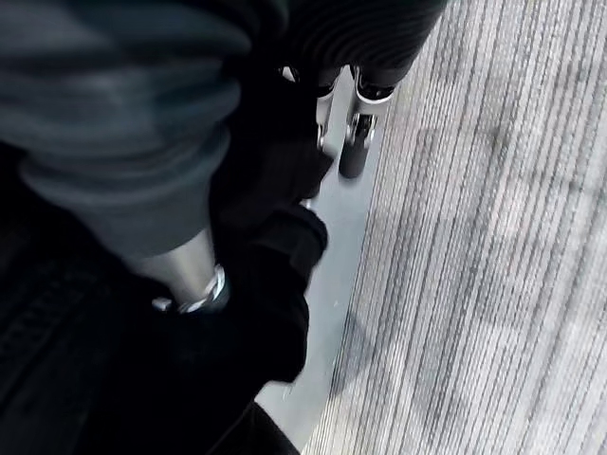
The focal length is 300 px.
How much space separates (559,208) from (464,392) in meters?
0.212

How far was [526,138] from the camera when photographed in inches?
11.07

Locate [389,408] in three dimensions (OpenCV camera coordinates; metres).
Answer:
(0.127, 0.209, 0.373)

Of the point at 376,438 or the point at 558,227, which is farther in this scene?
the point at 376,438

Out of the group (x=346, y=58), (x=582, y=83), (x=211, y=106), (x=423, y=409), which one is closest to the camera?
(x=211, y=106)

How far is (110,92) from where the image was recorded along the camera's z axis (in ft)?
0.135

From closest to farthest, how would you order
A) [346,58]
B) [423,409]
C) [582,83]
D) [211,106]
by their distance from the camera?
[211,106] → [346,58] → [582,83] → [423,409]

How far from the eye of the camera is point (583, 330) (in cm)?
27.2

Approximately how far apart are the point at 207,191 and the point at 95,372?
4.6 centimetres

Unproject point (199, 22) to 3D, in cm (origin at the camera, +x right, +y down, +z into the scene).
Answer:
(-1.3, -3.3, 4.5)

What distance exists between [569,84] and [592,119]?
0.122ft

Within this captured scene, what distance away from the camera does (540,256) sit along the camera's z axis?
283 mm

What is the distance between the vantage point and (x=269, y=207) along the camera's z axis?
9.2cm

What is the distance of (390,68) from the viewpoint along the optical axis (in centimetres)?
8.4

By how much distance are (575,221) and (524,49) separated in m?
0.166

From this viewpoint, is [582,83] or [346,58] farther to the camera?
[582,83]

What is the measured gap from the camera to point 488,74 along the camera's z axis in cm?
29.1

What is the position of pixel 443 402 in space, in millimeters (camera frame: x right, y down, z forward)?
(177, 183, 339)

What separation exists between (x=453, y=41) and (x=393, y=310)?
29.4 cm

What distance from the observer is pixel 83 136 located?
1.67 inches

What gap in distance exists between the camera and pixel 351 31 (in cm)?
6.6

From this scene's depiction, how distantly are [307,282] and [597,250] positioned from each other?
1.027 feet

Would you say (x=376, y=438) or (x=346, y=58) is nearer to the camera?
(x=346, y=58)
